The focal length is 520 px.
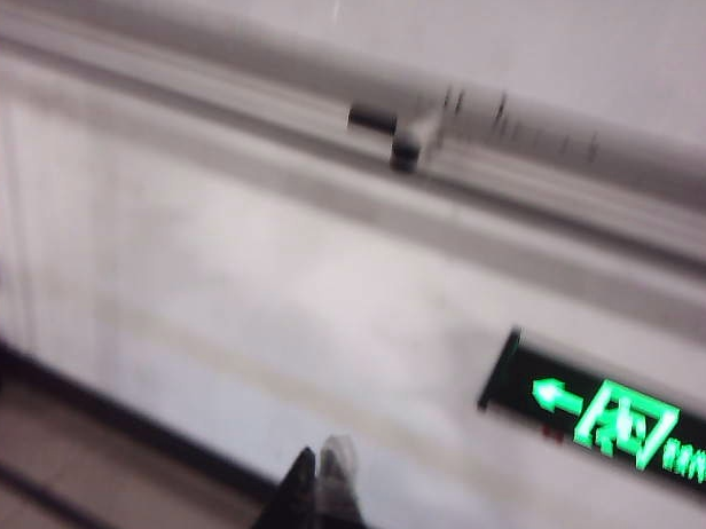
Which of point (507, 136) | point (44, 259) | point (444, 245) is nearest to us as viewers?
point (507, 136)

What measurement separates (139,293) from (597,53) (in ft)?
3.016

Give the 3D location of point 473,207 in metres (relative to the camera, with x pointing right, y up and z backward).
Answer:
(0.173, 0.081, -0.744)

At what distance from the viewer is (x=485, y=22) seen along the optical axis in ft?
1.848

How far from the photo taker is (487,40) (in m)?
0.570

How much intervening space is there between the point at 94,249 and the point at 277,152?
0.495 meters

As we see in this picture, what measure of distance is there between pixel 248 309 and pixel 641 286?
0.652m

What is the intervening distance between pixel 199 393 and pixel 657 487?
34.44 inches

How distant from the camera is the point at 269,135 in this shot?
0.820m

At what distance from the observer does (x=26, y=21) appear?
17.56 inches

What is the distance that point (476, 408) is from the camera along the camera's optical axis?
885mm

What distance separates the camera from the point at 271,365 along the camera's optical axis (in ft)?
3.353

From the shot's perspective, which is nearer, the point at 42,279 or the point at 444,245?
the point at 444,245

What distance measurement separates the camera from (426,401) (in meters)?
0.917

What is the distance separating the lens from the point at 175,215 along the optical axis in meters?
0.954

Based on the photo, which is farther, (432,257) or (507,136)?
(432,257)

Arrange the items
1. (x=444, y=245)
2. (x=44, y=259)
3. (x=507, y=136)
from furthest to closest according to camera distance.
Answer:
(x=44, y=259), (x=444, y=245), (x=507, y=136)

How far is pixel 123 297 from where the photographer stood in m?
1.099

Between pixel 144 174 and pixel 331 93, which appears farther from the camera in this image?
pixel 144 174

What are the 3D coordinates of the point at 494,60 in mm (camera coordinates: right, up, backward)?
(156, 226, -574)

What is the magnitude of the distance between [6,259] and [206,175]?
0.634m

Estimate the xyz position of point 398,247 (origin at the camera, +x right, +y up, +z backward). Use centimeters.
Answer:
(7.1, 2.6, -81.4)

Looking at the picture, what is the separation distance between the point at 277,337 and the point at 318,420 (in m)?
0.196
